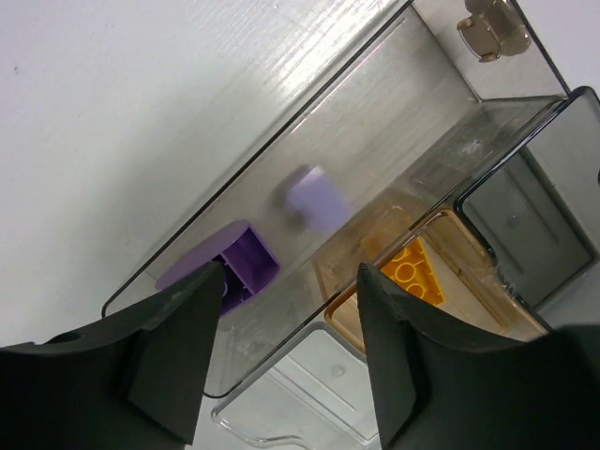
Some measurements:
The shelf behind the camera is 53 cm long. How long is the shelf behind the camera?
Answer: The shelf behind the camera is 53 cm long.
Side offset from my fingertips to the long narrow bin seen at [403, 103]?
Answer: Right by 6.5 cm.
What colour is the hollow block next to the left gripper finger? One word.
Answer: Purple
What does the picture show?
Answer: A gripper's dark fingers reach over clear plastic bins on a pale surface, with purple and orange plastic pieces among them.
